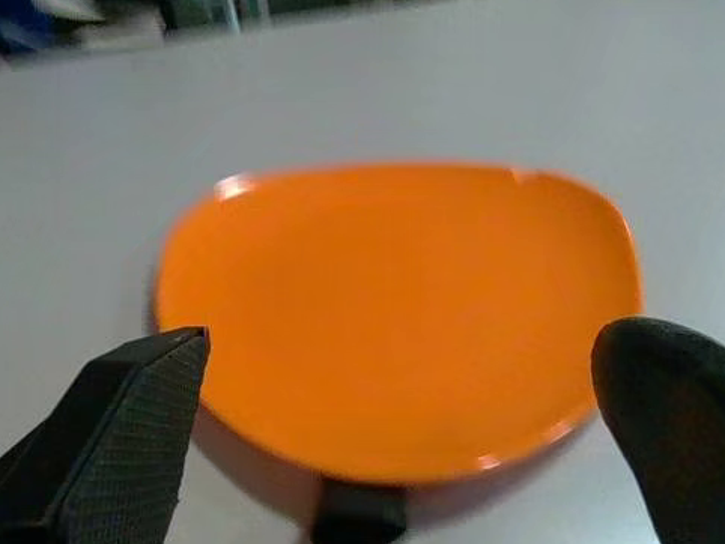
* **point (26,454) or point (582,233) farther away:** point (582,233)
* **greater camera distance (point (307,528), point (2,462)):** point (307,528)
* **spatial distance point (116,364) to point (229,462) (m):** 0.144
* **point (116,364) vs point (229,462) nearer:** point (116,364)
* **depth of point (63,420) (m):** 0.069
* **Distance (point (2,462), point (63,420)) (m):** 0.007
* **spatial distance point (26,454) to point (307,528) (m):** 0.141
